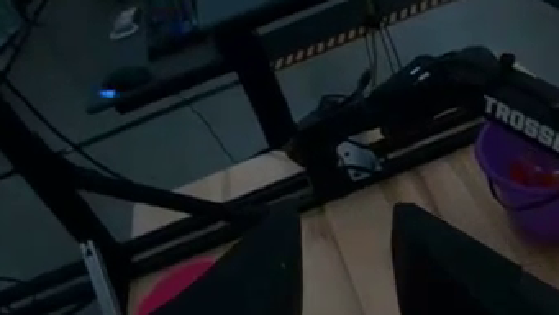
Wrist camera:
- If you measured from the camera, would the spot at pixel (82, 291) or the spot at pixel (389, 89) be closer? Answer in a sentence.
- Between the spot at pixel (82, 291) and the spot at pixel (389, 89), the one that comes first in depth is the spot at pixel (389, 89).
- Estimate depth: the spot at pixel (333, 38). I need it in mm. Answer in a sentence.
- The distance between the lens and the spot at pixel (333, 38) is 3059 millimeters.
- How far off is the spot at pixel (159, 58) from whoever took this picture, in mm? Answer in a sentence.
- The camera's distance to the spot at pixel (159, 58) comes out to 1345 millimeters.
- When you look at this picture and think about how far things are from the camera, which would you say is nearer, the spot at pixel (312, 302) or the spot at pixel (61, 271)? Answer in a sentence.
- In the depth comparison of the spot at pixel (312, 302) and the spot at pixel (61, 271), the closer one is the spot at pixel (312, 302).
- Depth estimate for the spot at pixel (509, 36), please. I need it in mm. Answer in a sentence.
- The picture puts the spot at pixel (509, 36) at a depth of 2557 millimeters.
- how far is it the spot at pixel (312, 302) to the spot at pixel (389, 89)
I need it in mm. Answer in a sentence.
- The spot at pixel (312, 302) and the spot at pixel (389, 89) are 348 millimeters apart.
